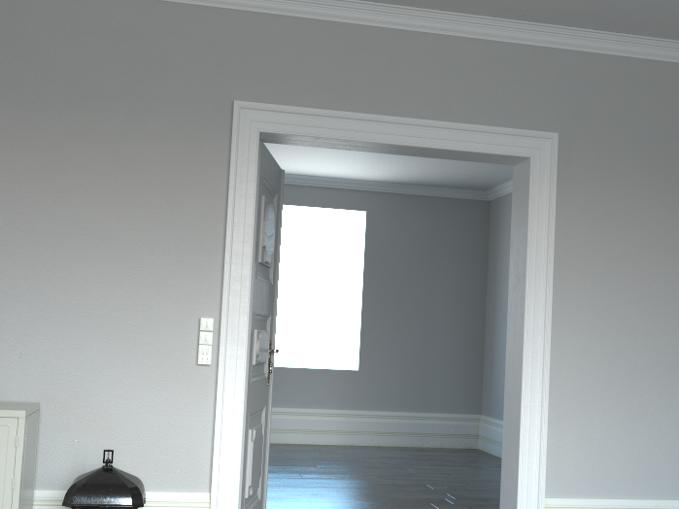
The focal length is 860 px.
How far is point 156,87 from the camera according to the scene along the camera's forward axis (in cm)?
408

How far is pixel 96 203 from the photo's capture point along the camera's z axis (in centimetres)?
399

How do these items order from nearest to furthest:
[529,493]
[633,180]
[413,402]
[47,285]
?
1. [47,285]
2. [529,493]
3. [633,180]
4. [413,402]

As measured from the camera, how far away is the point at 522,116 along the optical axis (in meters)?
4.43

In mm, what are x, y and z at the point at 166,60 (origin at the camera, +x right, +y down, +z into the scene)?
(-816, -913, 4102)

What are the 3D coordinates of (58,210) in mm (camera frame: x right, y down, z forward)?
(-1285, -201, 3951)

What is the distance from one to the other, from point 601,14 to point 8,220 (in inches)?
117

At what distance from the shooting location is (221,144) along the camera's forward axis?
162 inches

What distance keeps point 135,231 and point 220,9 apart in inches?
45.0

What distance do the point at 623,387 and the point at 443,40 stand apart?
1.99 metres

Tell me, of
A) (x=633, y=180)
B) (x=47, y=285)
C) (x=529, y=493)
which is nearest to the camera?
(x=47, y=285)

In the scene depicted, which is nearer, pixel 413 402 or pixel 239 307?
pixel 239 307

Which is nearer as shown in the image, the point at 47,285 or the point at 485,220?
the point at 47,285

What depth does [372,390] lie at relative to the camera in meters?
8.90

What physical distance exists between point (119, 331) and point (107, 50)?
1314 mm

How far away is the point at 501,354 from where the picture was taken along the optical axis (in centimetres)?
868

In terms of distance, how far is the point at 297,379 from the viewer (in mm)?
8764

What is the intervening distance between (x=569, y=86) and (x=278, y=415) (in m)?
5.19

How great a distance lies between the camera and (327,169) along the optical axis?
8498 mm

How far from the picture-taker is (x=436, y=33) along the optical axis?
172 inches

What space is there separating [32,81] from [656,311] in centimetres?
328

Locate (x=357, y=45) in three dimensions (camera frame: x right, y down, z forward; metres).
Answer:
(0.09, -1.03, 4.29)

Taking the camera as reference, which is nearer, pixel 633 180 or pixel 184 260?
pixel 184 260
